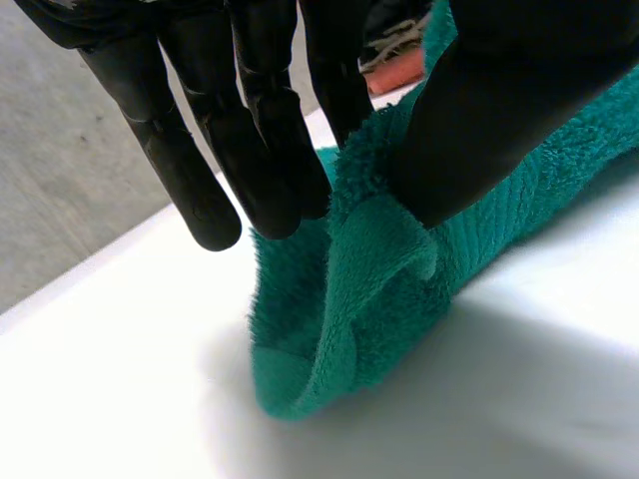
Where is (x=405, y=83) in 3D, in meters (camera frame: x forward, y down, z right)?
(0.530, -0.217, 0.116)

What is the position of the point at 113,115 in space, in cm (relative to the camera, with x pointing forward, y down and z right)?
(61.7, -20.3, -32.8)

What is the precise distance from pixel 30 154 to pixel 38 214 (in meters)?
0.086

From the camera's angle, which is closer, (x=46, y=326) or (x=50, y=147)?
(x=46, y=326)

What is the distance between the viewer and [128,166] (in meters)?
0.634

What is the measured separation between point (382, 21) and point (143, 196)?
45.4 cm

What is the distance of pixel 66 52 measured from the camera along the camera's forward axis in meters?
0.575

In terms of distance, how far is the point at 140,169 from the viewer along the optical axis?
0.646 meters

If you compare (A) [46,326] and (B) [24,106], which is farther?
(B) [24,106]

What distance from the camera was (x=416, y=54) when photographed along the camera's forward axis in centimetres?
49.9

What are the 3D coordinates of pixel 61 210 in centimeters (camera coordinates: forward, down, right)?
(58.1, -4.9, -38.7)

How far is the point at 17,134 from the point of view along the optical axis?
544 mm

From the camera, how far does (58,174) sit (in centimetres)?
57.6

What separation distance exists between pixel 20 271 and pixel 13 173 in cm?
14.0

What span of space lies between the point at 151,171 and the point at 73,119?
5.14 inches

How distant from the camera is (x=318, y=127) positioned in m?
0.619

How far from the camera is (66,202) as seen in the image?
1.915 ft

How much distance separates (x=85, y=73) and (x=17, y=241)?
27.0cm

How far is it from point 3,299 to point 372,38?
2.058 ft

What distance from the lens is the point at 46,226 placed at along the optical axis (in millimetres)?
570
